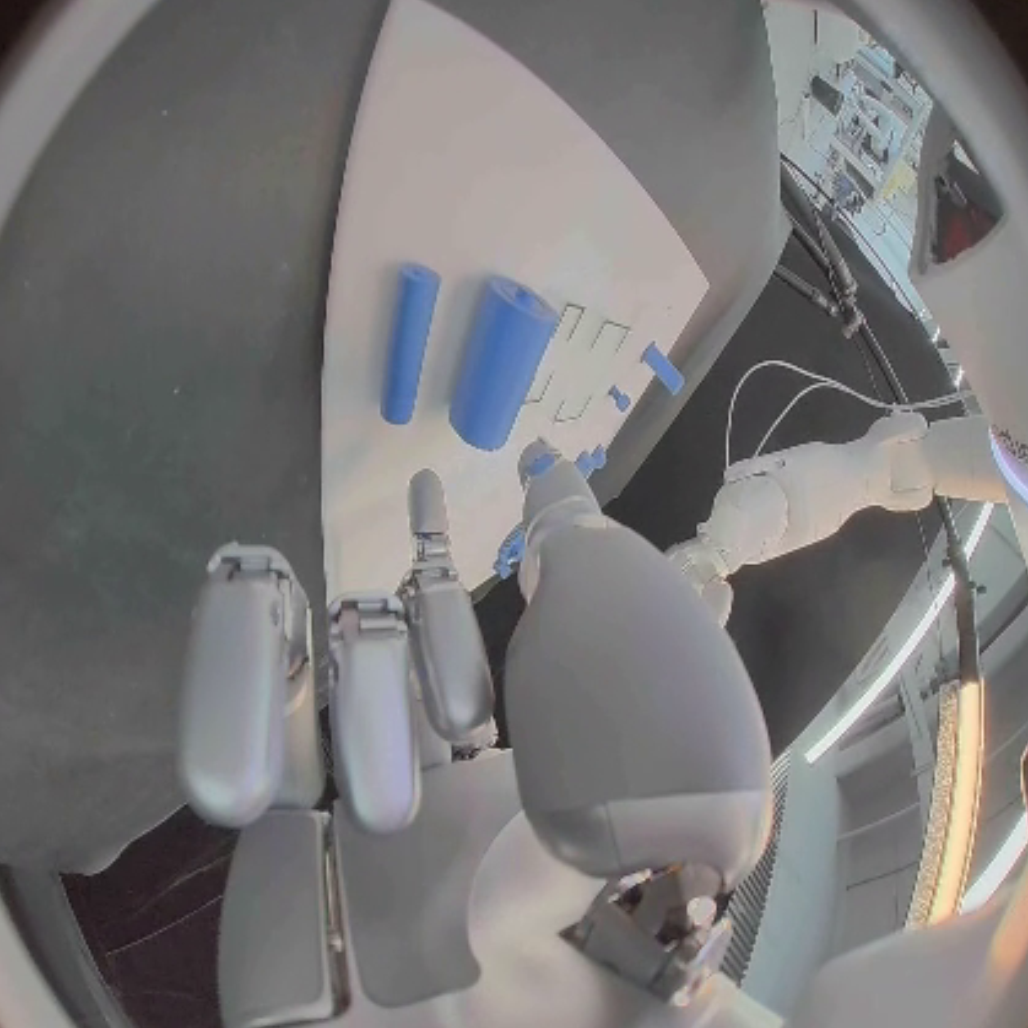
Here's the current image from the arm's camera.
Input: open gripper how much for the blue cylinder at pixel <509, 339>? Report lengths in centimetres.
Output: 3.1 centimetres
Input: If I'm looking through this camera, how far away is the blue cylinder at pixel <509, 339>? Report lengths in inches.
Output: 4.7 inches
